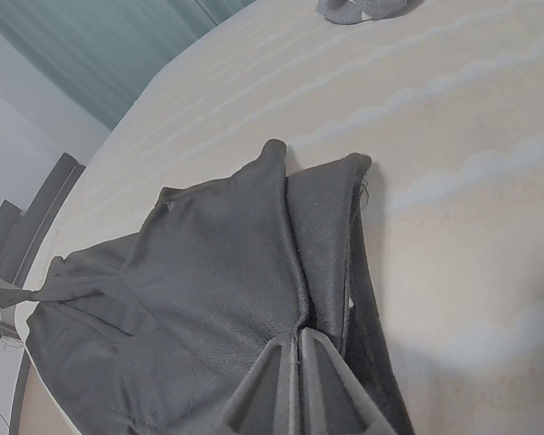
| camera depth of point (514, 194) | 9 cm |
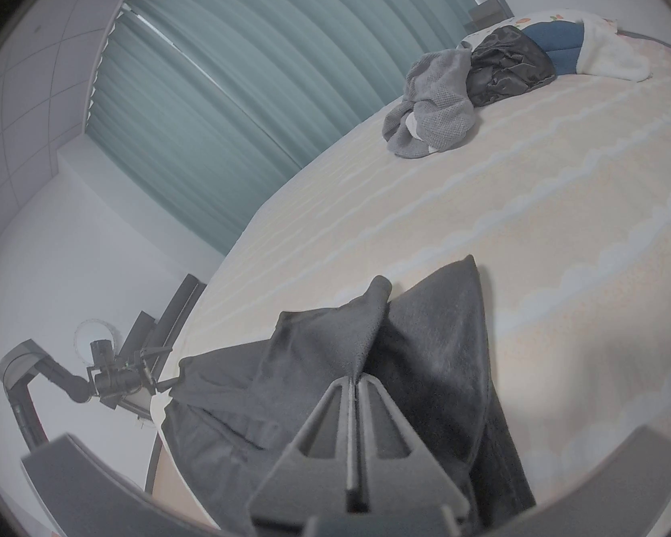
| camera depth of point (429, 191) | 21 cm |
